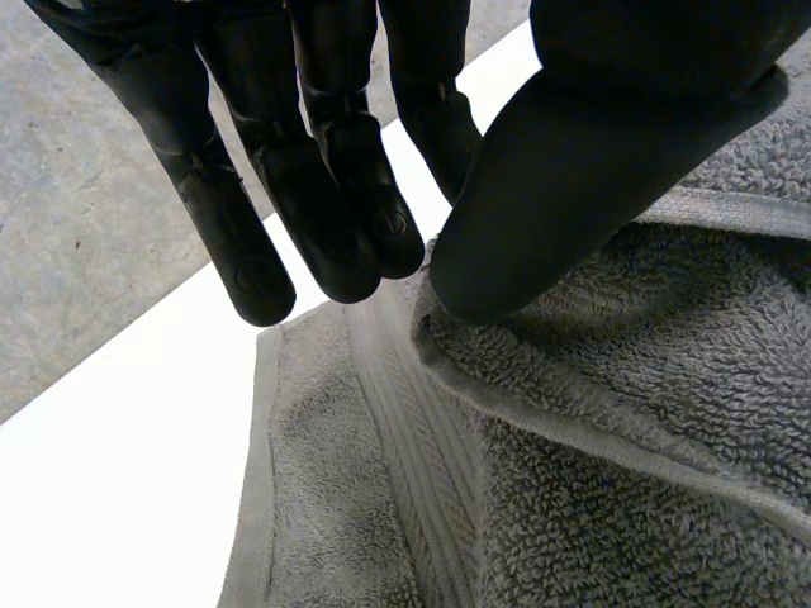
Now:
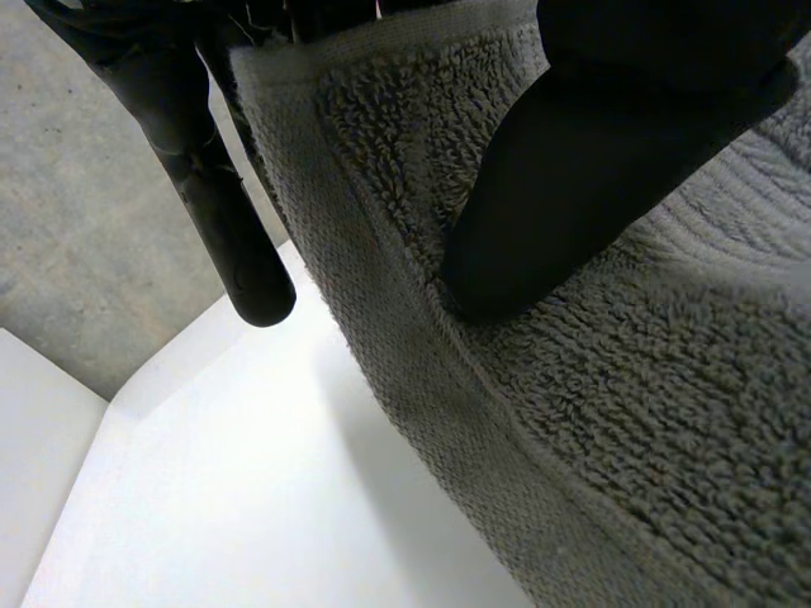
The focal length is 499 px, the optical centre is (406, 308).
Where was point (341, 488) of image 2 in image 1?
out of view
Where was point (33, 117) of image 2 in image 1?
out of view
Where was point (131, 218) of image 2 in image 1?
out of view
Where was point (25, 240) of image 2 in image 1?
out of view
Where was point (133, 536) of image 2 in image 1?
out of view
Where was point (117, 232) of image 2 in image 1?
out of view
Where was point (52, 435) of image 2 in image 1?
out of view
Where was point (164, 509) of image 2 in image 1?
out of view
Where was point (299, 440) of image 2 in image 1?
out of view
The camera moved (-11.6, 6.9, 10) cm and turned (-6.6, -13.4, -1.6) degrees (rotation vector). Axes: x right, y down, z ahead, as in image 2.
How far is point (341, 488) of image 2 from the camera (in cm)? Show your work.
Match in image 1: out of view, so can't triangulate
Depth by eye ~ 18.2 cm
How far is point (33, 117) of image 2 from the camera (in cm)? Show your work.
Match in image 1: out of view, so can't triangulate
Depth by eye ~ 42.6 cm
